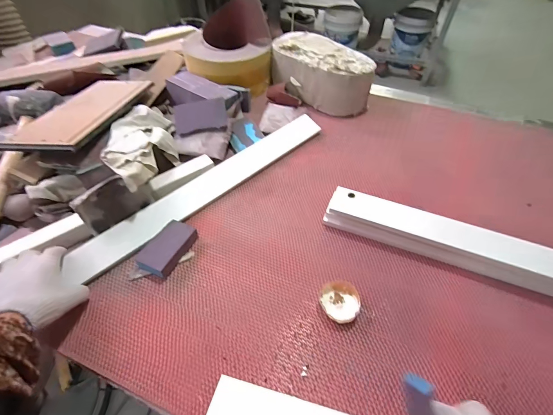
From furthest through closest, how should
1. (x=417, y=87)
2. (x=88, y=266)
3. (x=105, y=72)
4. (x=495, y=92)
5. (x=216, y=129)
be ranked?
(x=417, y=87) > (x=495, y=92) > (x=105, y=72) > (x=216, y=129) > (x=88, y=266)

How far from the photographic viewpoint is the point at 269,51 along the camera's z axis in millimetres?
808

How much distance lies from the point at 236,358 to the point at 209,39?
2.514 feet

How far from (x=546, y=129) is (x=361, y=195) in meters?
0.59

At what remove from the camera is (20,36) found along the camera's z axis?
1099 mm

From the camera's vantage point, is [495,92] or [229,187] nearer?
[229,187]

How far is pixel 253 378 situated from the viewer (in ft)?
1.36

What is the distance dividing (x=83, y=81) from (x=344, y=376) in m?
0.88

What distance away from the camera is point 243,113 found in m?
0.78

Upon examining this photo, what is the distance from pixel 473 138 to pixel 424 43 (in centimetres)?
178.2

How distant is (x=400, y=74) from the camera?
2177mm

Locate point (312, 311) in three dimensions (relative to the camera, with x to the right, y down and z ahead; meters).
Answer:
(0.057, 0.164, 0.476)

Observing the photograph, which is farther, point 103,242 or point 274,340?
point 103,242

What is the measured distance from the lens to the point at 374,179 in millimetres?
677

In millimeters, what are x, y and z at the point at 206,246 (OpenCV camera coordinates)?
(-128, 71, 546)

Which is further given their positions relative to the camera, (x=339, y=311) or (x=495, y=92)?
(x=495, y=92)

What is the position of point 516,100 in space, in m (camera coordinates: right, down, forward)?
(1.204, -0.537, 1.508)

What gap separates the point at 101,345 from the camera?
1.433ft

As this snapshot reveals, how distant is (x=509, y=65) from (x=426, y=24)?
2.485 feet

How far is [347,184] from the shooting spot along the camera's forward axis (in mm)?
646

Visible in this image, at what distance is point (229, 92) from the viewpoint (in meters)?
0.74

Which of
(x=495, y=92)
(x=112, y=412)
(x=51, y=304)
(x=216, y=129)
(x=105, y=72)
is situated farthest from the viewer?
(x=495, y=92)

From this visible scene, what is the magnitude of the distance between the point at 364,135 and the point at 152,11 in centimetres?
163.9
